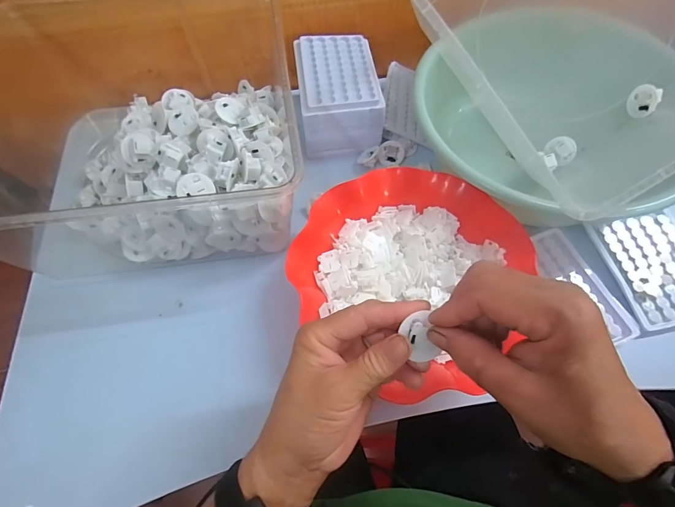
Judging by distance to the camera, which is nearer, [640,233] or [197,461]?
[197,461]

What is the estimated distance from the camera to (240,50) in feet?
1.601

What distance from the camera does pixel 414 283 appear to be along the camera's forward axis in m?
0.367

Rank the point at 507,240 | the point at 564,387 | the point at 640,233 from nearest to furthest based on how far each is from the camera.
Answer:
the point at 564,387 < the point at 507,240 < the point at 640,233

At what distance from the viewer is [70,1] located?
1.352 feet

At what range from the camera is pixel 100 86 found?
491 millimetres

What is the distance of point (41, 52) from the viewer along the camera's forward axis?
0.439 m

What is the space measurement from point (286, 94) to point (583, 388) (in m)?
0.309

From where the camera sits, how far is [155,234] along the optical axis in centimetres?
35.9

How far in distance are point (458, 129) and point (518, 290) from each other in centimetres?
33.7

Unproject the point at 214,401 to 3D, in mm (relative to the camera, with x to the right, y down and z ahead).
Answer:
(-117, 141, 343)

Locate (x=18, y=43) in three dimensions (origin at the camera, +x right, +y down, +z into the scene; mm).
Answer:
(-376, -247, 424)

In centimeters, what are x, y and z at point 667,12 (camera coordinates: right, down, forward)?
(34.5, -25.2, 37.6)

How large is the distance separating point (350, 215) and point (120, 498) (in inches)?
12.81

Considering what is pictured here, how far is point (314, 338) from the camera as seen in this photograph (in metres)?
0.232

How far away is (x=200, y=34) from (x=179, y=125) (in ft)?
0.564

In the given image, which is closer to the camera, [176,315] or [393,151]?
[176,315]

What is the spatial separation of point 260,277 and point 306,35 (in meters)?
0.323

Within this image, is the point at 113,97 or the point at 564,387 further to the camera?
the point at 113,97

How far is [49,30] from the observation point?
0.426 m

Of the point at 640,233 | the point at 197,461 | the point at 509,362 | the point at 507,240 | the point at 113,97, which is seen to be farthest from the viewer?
the point at 113,97

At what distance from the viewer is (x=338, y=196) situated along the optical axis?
372mm

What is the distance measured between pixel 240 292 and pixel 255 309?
0.026m
